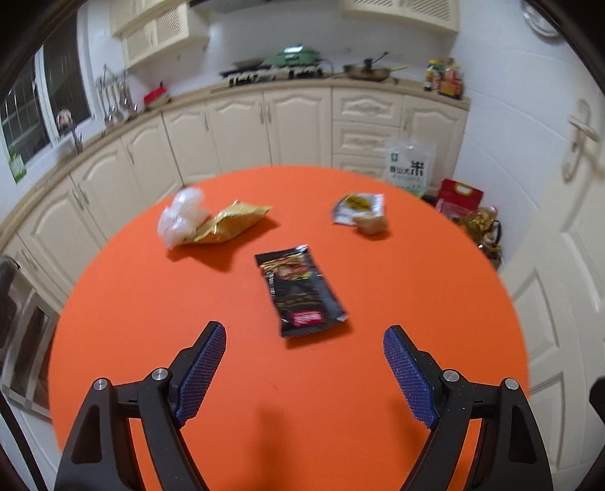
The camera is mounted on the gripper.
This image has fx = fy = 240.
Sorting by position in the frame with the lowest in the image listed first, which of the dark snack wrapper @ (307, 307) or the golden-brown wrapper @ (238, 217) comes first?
the dark snack wrapper
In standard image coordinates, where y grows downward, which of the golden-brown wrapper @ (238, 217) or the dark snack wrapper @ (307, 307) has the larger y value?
the dark snack wrapper
